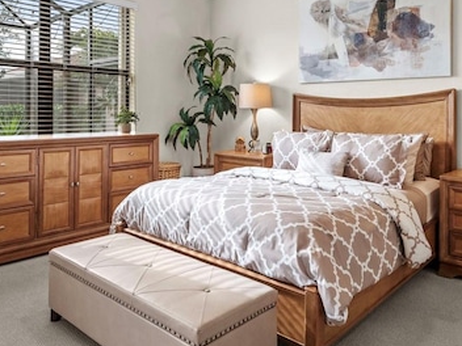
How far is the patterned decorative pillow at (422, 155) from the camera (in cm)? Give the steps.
Opposite edges: (427, 136), (421, 180)
Physical size ~ 37.5 cm
Size in the image = sqrt((427 - 421)**2 + (180 - 136)**2) = 44 px
Focal length ~ 420 px
Distance = focal length * physical size / size in the image = 420 * 37.5 / 44 = 358.0 cm
